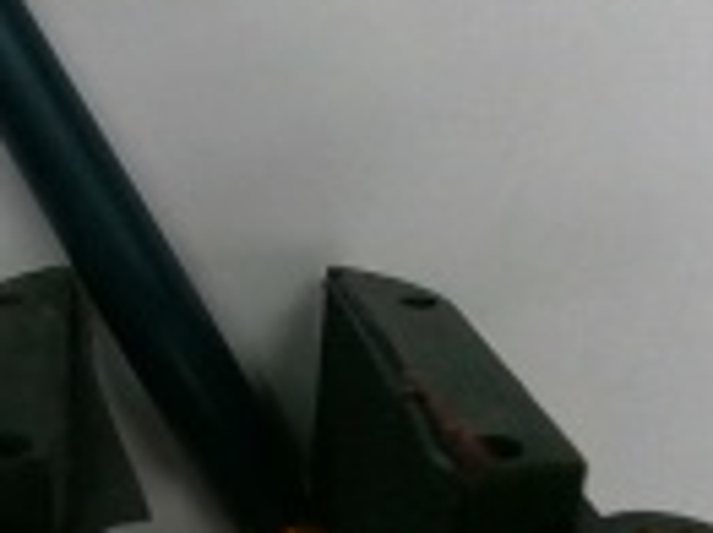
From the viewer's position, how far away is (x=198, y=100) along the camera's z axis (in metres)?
0.100

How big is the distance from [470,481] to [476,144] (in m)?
0.043

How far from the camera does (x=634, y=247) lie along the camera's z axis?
0.113 metres

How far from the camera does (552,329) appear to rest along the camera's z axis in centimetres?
11.3

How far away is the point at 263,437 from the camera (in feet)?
0.352

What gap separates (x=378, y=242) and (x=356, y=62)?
0.62 inches

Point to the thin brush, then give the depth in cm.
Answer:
(78, 171), 9.7 cm

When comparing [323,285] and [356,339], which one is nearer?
[356,339]

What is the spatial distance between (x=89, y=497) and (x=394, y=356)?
3.1 cm

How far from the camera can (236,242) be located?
0.103m

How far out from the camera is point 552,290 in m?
0.112

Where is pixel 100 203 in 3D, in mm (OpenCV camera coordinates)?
(-22, -5, 98)

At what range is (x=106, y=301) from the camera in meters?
0.101

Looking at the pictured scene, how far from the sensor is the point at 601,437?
0.116 m

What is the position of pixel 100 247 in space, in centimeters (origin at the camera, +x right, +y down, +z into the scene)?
(-2.2, -0.2, 9.9)

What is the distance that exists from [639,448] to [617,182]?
2.5 centimetres
